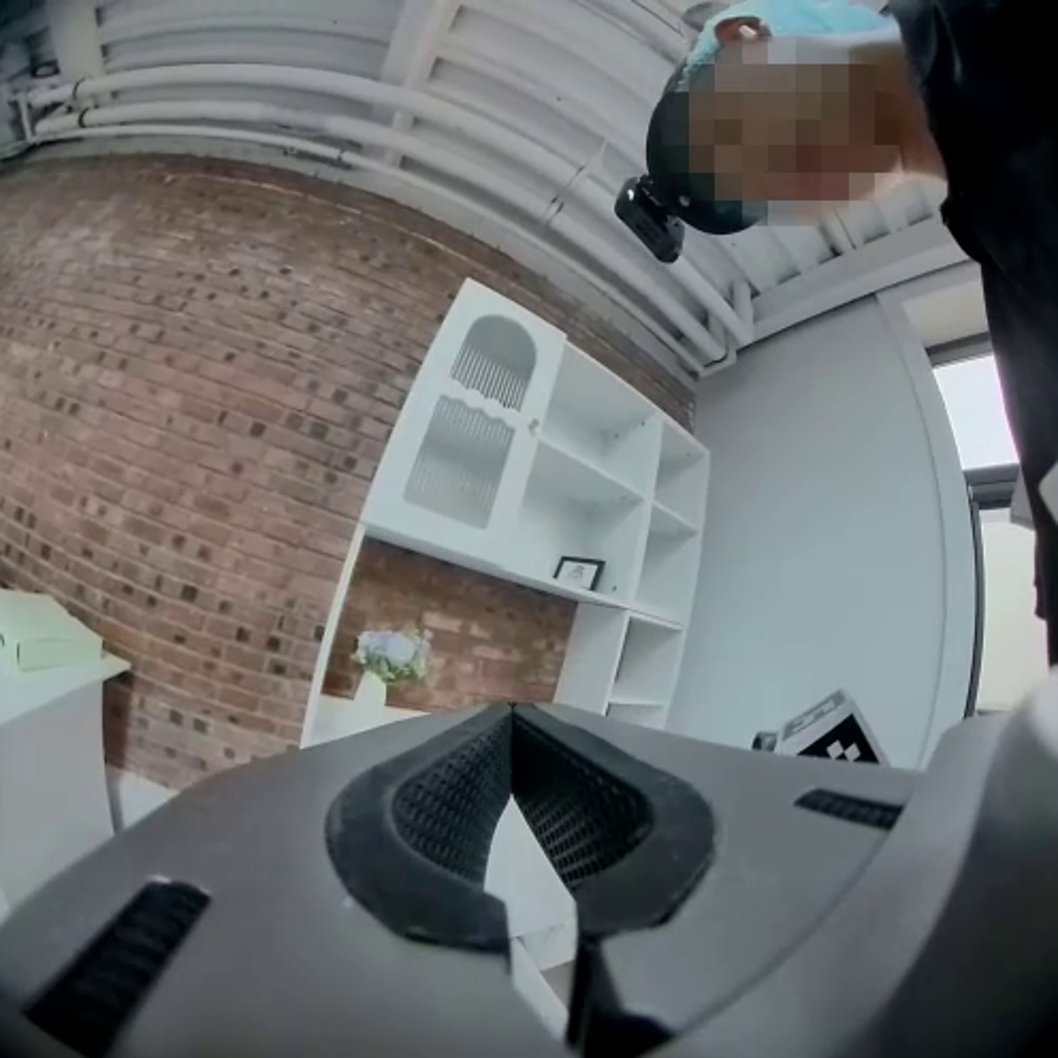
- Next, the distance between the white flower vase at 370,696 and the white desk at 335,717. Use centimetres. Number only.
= 17.2
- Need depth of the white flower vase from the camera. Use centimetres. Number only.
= 64.8
